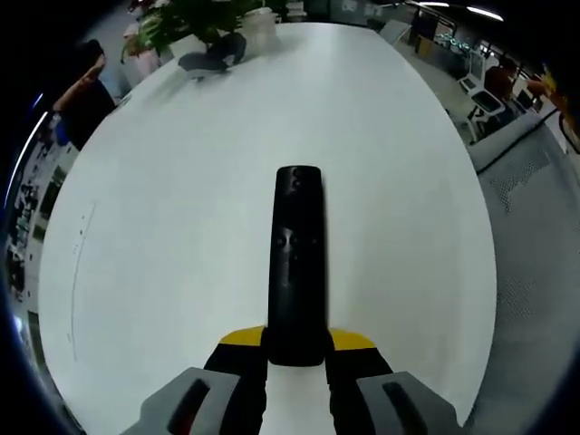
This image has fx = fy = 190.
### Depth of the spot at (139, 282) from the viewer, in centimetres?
Around 13.9 centimetres

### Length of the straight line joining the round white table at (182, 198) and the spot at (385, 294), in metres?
Around 0.207 metres

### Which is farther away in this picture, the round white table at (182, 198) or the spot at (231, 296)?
The round white table at (182, 198)

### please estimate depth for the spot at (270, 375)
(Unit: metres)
Around 0.114 metres

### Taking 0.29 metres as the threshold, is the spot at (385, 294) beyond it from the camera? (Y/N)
N

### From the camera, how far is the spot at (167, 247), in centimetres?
Around 15.1 centimetres

